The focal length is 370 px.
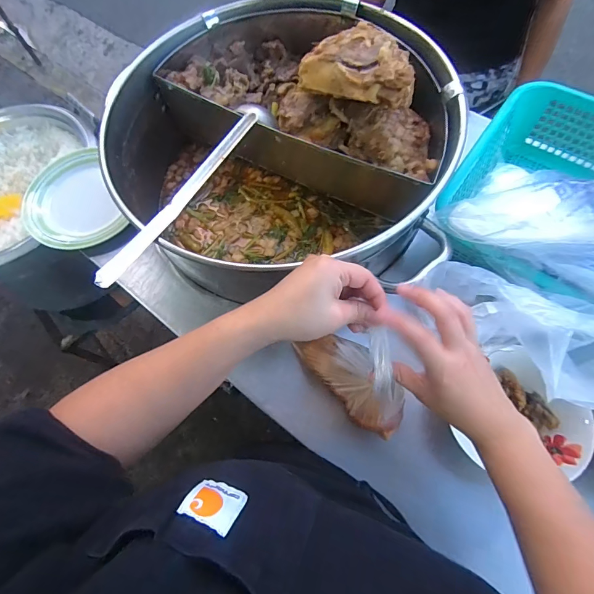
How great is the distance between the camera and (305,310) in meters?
0.294

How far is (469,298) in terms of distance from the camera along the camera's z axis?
338mm

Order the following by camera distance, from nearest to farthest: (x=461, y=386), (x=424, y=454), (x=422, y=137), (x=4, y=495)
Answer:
1. (x=4, y=495)
2. (x=461, y=386)
3. (x=424, y=454)
4. (x=422, y=137)

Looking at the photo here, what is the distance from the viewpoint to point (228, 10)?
542mm

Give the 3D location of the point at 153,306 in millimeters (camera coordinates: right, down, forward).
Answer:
(-207, 13, 527)

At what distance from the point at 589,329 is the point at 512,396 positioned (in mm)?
175

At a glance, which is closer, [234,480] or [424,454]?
[234,480]

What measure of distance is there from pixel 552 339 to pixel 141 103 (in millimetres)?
589

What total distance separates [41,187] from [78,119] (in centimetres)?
33.3

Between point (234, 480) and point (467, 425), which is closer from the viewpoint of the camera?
point (234, 480)

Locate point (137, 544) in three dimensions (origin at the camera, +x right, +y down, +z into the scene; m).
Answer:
(-0.077, 0.119, 0.180)

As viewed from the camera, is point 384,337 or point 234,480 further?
point 384,337

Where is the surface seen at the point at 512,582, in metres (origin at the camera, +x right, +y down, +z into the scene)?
(0.206, 0.272, 0.371)

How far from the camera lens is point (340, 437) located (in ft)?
1.588

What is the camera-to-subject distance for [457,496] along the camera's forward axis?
0.422 meters

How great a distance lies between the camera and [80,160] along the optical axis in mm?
609

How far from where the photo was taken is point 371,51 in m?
0.425

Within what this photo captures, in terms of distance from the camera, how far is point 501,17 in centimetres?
82.5

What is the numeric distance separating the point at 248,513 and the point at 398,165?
42.7 cm

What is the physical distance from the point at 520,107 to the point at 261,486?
0.582 m

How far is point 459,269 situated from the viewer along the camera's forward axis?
0.348 metres

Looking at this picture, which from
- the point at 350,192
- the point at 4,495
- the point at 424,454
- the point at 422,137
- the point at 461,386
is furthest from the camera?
the point at 350,192

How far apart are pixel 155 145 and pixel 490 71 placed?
85.1 cm
